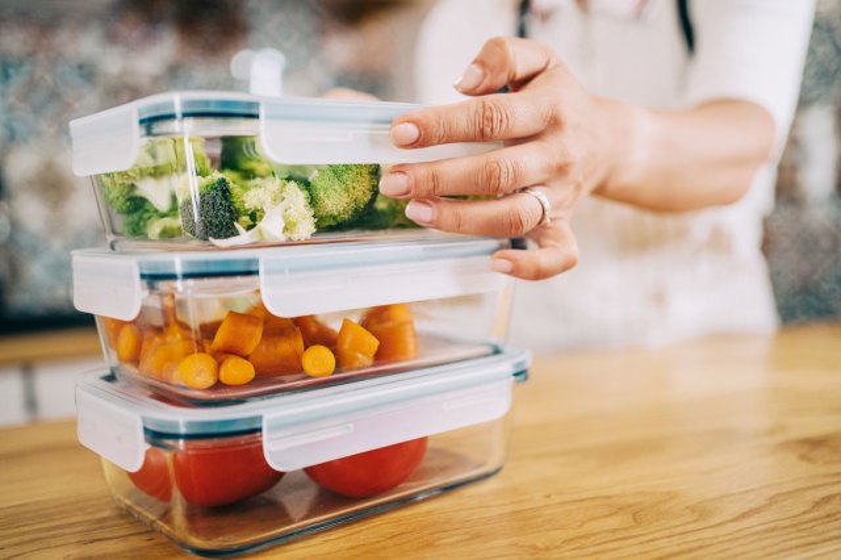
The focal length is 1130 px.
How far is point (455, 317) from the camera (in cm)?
55.2
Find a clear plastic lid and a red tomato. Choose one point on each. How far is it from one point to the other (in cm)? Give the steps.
Clear plastic lid: at (305, 413), depth ≈ 46.8 cm
Red tomato: at (369, 469), depth ≈ 49.7 cm
Gap in the image plane ≈ 3.8 cm
Depth gap = 49.7 - 46.8 = 2.9 cm
Distance = √(gap in the image plane² + depth gap²) = √(3.8² + 2.9²) = 4.8 cm
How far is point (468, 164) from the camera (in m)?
0.522
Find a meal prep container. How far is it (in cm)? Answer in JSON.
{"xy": [297, 452], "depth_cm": 47.0}
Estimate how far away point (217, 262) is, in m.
0.445
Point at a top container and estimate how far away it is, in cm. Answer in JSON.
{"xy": [243, 171], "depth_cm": 46.4}
